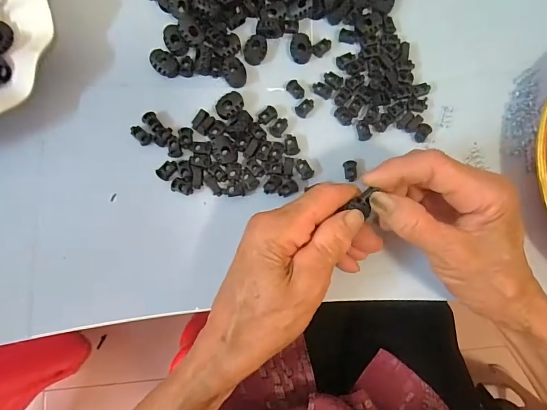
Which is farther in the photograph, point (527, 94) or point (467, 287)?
point (527, 94)

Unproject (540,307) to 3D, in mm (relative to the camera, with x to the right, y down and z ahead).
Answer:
(157, 60, 213)

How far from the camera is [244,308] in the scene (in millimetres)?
206

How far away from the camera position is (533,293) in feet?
0.703

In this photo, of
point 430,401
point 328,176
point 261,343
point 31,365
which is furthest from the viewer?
point 31,365

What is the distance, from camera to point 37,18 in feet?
0.952

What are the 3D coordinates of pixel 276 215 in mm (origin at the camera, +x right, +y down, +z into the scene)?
(2, 6, 219)

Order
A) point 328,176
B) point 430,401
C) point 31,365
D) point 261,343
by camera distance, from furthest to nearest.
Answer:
point 31,365 > point 430,401 > point 328,176 > point 261,343

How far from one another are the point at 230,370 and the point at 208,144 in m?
0.157

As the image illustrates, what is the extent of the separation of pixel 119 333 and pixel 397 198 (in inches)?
37.50

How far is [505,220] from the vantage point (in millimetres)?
211

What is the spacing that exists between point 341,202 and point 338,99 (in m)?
0.102

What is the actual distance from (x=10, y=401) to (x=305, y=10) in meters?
0.916

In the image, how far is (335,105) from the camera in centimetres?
29.3

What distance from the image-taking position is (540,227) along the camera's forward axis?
0.272m

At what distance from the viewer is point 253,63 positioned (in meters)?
0.299

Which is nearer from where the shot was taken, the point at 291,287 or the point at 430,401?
the point at 291,287

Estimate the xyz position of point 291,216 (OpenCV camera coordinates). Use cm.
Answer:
(1.1, 0.7, 21.5)

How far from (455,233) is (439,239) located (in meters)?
0.010

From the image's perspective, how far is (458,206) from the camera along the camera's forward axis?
0.742 ft

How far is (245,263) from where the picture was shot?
0.211 meters

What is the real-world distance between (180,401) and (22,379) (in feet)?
2.555

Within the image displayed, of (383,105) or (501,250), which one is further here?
(383,105)
